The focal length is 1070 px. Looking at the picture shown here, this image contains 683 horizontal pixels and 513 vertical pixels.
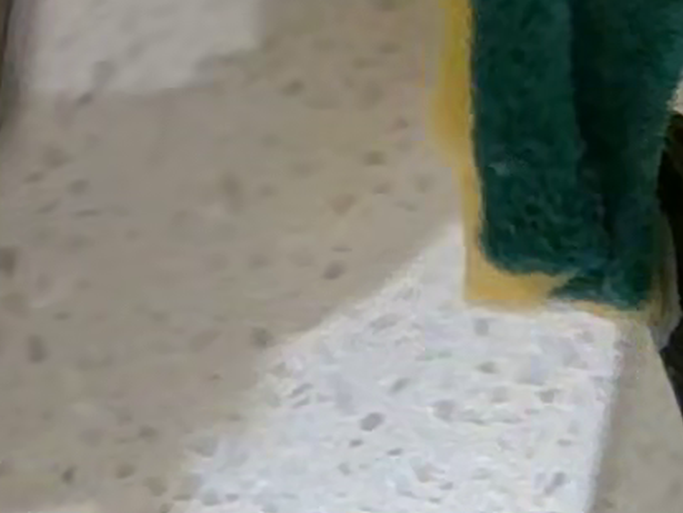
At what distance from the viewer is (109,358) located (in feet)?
0.497

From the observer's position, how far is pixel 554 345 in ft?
0.598

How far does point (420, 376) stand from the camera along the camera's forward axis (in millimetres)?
173

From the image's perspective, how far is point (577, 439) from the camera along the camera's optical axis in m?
0.187

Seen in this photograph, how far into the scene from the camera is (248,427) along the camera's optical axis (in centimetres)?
16.2

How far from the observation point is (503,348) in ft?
0.586

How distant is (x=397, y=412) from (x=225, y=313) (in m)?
0.032

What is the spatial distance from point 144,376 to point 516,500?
6.6 centimetres

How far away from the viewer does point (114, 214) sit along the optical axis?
0.149m

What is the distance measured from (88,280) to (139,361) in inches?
0.56

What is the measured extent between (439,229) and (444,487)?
0.040 metres

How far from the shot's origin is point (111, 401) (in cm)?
15.3

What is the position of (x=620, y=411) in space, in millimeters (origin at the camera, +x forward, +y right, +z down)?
(188, 43, 24)

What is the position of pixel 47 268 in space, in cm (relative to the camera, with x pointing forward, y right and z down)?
(14.6, -4.1, 0.2)

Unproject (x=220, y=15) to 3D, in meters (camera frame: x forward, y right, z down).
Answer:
(0.152, -0.017, -0.035)

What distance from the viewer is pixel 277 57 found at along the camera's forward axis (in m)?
0.157

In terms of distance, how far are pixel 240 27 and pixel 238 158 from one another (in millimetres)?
19
